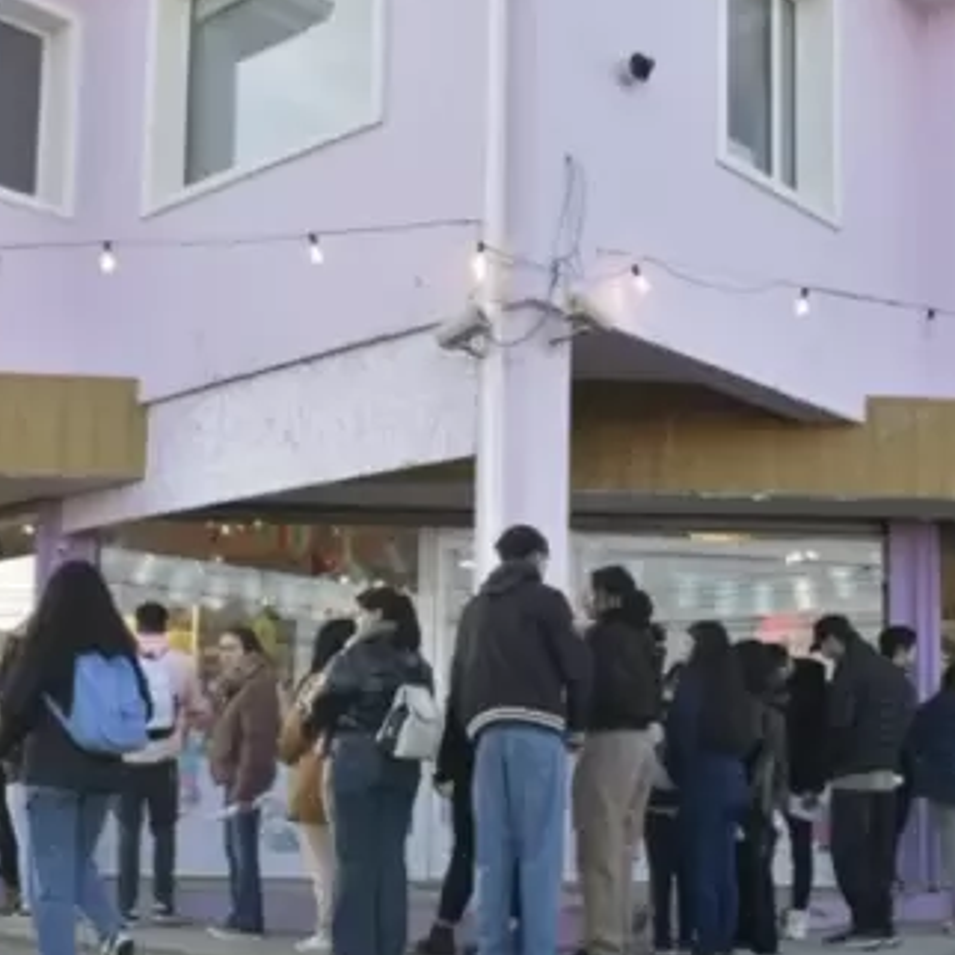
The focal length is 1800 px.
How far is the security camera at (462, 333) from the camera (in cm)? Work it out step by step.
Edge pixels: (433, 330), (492, 330)
Real size ≈ 29.5 cm
Size in the image = 492 - 433 = 59 px
Depth = focal length * real size / size in the image = 1800 * 29.5 / 59 = 900.0 cm
